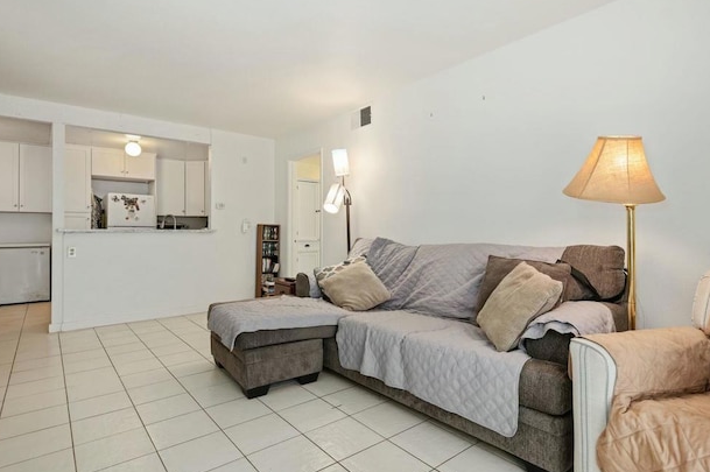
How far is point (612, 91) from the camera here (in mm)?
2287

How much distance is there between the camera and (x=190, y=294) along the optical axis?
5077 mm

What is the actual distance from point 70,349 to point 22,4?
2.81 m

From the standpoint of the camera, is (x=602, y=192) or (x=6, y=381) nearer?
(x=602, y=192)

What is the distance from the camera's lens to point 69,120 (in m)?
4.21

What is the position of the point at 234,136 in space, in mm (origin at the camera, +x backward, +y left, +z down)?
(-5399, 1709, -1412)

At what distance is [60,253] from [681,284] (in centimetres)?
542

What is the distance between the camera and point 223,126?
507 cm

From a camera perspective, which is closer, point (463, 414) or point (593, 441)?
point (593, 441)

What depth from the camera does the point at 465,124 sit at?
3095 mm

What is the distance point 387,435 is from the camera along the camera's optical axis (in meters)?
2.01

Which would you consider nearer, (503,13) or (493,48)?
(503,13)

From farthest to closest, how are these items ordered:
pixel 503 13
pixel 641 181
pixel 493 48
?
pixel 493 48 > pixel 503 13 > pixel 641 181

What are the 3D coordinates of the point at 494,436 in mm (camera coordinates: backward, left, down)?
(-1782, -655, 938)

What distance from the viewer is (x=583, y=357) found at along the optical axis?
140 centimetres

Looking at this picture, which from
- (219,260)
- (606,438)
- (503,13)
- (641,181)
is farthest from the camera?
(219,260)

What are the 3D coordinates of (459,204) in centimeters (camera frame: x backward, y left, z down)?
(-315, -87, -26)

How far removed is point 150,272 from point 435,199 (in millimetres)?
3648

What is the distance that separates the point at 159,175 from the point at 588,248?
6.13m

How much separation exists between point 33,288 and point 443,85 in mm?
6522

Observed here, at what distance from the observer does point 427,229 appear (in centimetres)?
343

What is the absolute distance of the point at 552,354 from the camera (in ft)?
5.61

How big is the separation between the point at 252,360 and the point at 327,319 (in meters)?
0.56
